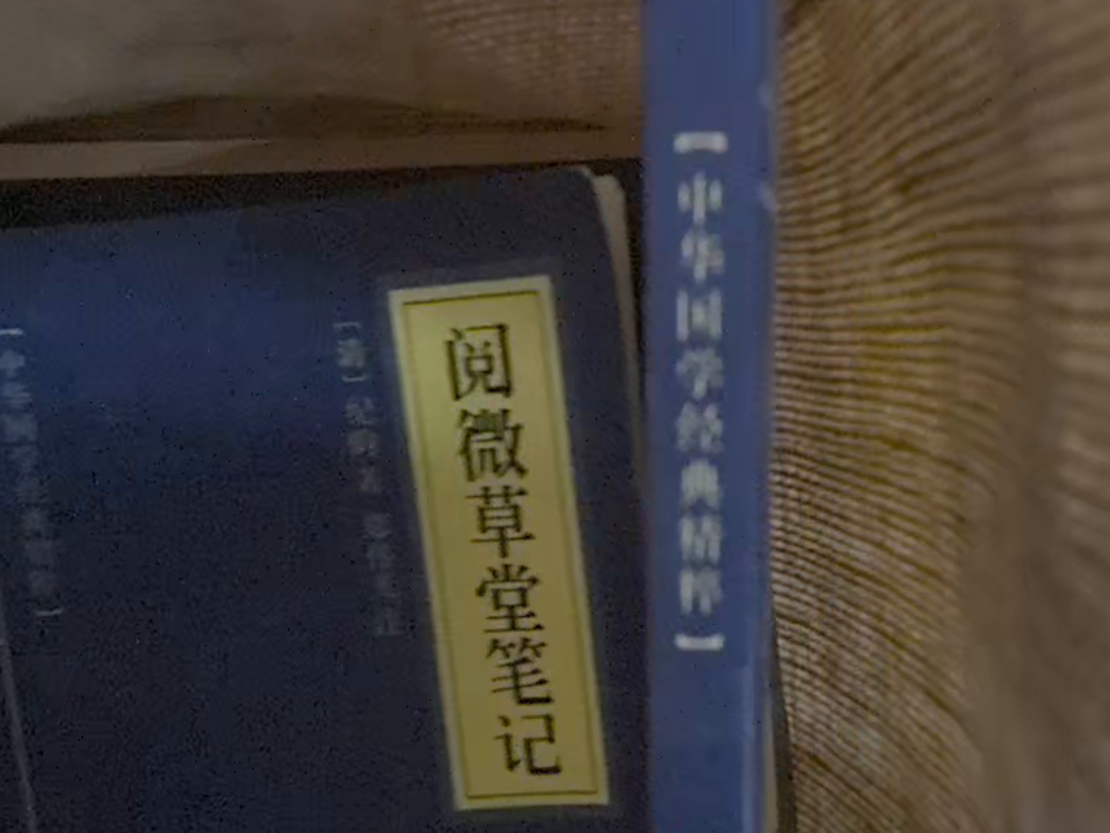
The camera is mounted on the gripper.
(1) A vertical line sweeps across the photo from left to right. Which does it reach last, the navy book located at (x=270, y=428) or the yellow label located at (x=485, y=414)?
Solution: the yellow label
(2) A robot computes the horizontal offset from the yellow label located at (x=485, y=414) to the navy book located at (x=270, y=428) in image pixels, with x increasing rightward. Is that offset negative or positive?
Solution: negative
